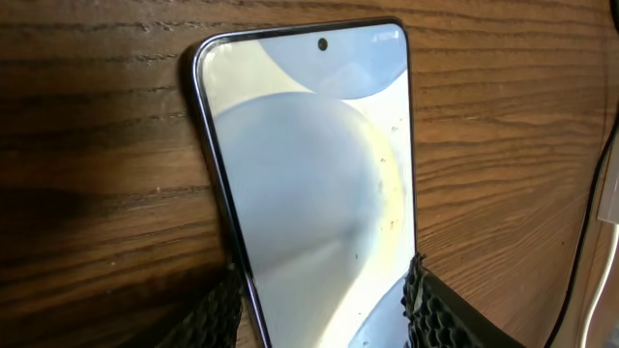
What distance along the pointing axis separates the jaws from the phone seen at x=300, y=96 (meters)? Approximately 0.017 m
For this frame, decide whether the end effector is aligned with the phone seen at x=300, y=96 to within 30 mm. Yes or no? No
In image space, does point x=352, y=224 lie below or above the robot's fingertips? Above
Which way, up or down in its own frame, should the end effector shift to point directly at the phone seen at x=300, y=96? Up
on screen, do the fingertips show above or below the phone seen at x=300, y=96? Below
